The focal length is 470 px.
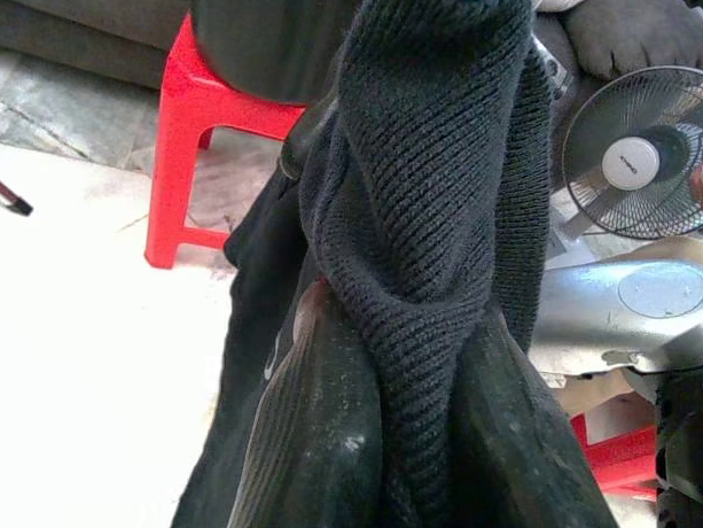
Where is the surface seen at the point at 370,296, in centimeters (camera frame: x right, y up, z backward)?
(0.3, -0.4, -6.3)

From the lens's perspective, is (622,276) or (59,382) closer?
(622,276)

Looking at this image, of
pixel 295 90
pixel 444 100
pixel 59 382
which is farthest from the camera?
pixel 59 382

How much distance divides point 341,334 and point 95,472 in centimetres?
83.0

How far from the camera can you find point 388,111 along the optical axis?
6.2 cm

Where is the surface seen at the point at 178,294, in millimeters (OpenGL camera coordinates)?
(-338, -60, -905)

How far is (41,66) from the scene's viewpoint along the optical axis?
3.522ft

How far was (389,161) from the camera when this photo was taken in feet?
0.203

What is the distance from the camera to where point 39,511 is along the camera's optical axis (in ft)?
2.219

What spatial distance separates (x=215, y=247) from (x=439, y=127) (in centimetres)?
84.3

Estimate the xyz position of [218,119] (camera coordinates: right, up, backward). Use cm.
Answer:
(-18.7, 20.2, -65.2)

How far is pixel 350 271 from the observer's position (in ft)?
0.219

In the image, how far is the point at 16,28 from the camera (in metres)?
0.896

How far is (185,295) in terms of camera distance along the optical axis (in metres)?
0.909

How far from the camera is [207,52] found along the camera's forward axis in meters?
0.597

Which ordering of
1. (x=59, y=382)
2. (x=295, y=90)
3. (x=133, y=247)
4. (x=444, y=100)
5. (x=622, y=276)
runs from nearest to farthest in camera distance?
(x=444, y=100), (x=622, y=276), (x=295, y=90), (x=59, y=382), (x=133, y=247)

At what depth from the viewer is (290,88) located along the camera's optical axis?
607 millimetres

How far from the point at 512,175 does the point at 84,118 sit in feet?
3.864

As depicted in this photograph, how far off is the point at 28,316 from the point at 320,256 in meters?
0.919

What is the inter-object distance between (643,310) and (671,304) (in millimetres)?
14

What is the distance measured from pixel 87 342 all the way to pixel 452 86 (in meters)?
0.902

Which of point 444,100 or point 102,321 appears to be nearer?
point 444,100

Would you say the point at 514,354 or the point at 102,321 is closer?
the point at 514,354
